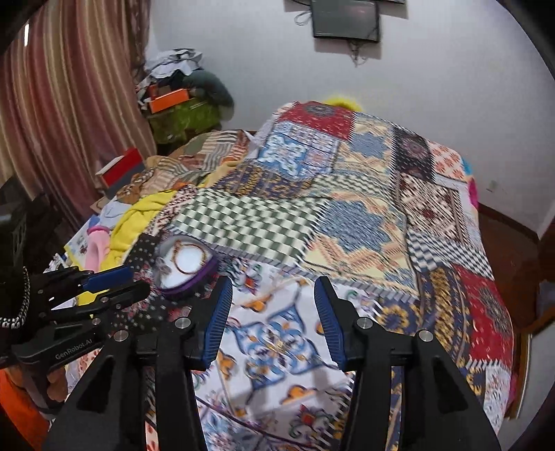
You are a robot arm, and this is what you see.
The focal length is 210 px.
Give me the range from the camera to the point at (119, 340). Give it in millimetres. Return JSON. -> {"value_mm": 56}
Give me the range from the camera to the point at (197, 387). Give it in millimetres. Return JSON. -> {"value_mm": 188}
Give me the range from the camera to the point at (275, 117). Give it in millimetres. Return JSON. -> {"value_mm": 667}
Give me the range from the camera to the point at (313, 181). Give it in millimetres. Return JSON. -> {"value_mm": 520}
